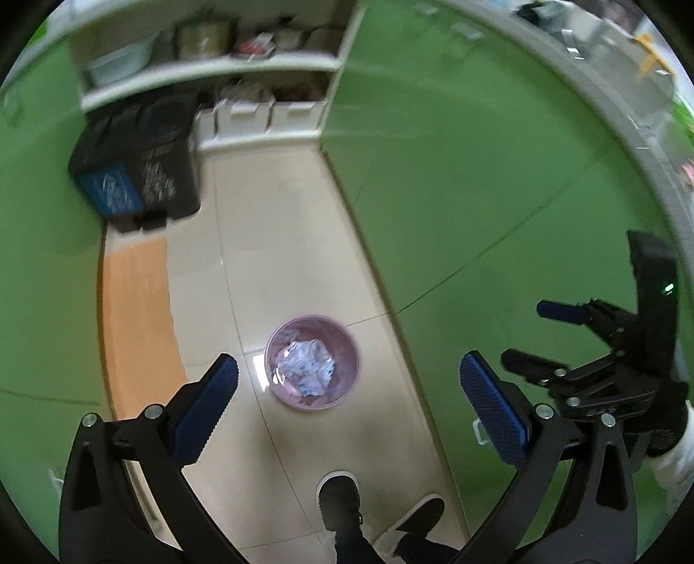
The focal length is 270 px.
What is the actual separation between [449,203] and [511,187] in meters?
0.158

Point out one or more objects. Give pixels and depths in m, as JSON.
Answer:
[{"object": "orange mat", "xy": [138, 330], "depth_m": 0.618}, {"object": "small pink waste bin", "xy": [313, 362], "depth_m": 0.681}]

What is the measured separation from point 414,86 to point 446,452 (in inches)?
40.20

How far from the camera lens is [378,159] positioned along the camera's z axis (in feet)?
2.291

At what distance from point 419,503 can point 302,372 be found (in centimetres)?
59.0

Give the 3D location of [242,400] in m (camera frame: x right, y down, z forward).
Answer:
(-0.287, 0.331, 0.645)

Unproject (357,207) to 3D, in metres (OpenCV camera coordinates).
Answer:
(0.038, -0.250, 0.886)

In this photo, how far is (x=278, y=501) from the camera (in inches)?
21.43

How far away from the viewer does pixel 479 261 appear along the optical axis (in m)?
0.468

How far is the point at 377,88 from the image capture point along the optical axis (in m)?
0.595

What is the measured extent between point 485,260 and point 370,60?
636mm

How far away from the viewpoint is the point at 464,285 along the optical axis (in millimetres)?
520

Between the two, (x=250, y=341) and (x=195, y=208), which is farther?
(x=195, y=208)

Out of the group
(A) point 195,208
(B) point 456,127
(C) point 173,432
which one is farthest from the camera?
(A) point 195,208

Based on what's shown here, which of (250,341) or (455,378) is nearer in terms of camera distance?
(455,378)

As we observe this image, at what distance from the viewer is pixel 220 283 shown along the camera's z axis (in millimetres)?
755

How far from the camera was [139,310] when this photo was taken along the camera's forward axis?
0.641m

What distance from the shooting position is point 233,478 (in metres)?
0.540
